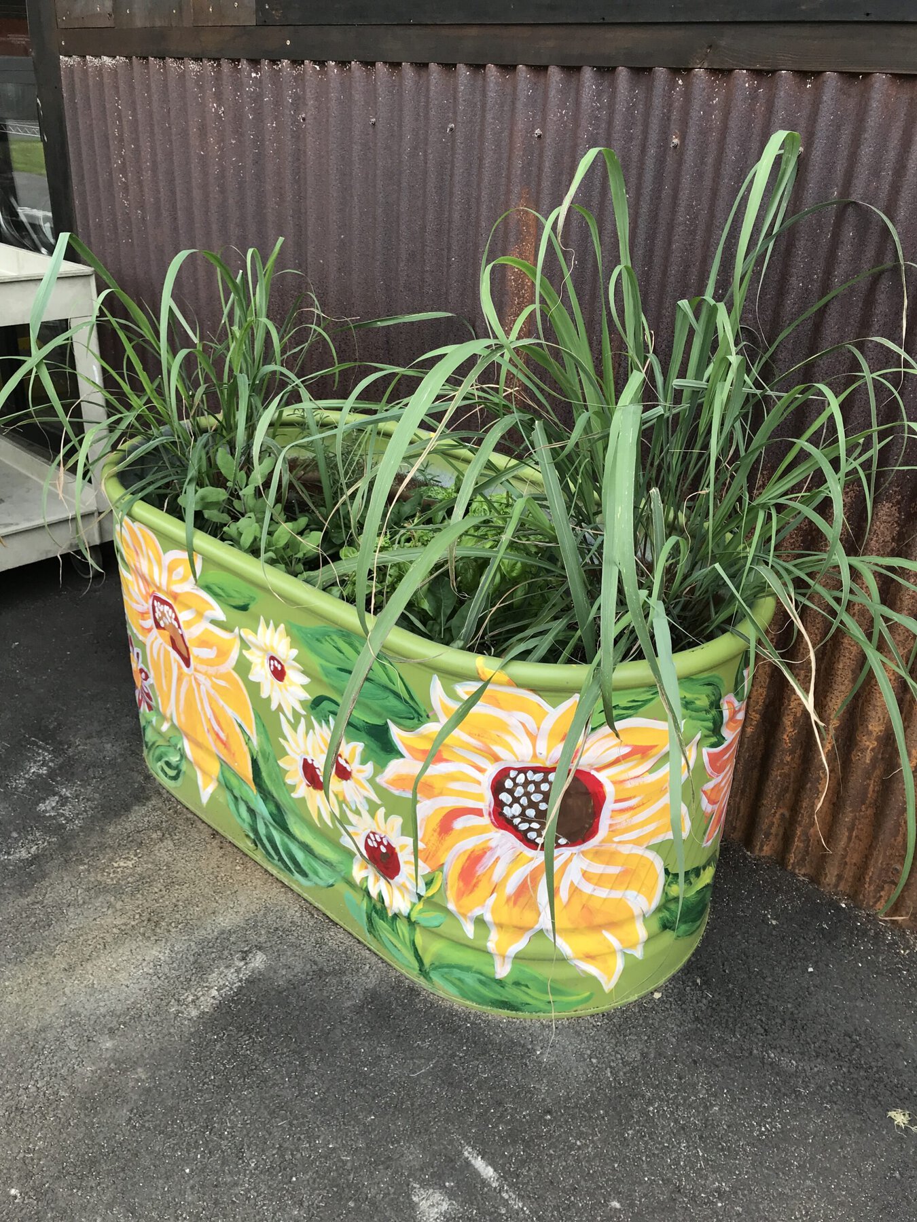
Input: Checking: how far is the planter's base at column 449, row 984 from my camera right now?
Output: 7.4 ft.
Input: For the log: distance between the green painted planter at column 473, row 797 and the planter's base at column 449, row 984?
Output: 1.3 ft.
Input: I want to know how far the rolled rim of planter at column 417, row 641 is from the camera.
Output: 6.4 ft.
